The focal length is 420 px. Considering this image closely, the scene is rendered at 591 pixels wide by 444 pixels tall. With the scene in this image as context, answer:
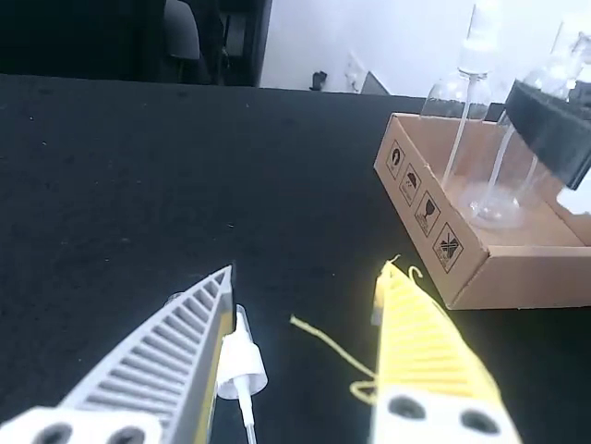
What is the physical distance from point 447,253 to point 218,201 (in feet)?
0.52

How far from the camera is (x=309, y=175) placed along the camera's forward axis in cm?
34.8

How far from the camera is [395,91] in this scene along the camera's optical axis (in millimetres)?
1334

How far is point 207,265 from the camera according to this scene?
0.26m

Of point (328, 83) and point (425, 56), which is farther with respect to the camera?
point (328, 83)

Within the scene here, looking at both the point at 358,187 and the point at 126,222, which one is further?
the point at 358,187

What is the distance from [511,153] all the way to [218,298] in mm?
253

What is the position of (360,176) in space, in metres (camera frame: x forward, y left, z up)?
(0.361, -0.065, 0.035)

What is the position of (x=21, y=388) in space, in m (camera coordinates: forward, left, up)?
(0.187, 0.118, -0.077)

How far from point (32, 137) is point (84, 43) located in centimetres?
32.5

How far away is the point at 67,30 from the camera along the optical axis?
22.16 inches

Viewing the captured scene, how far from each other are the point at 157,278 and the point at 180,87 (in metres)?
0.24

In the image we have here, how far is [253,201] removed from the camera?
1.020 ft

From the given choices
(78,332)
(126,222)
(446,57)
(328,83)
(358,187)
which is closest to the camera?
(78,332)

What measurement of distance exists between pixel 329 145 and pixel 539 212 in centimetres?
19.2

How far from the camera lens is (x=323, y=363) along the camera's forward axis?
221mm

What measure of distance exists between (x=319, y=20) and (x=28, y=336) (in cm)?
171.9

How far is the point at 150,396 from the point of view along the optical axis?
0.277 feet

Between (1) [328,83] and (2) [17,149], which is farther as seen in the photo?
(1) [328,83]

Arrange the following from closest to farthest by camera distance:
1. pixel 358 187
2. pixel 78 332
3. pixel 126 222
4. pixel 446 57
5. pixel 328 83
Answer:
pixel 78 332
pixel 126 222
pixel 358 187
pixel 446 57
pixel 328 83

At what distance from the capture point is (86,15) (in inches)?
22.11

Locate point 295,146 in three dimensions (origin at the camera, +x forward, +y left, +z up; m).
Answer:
(0.377, -0.009, 0.063)

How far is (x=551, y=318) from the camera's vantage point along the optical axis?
0.27m
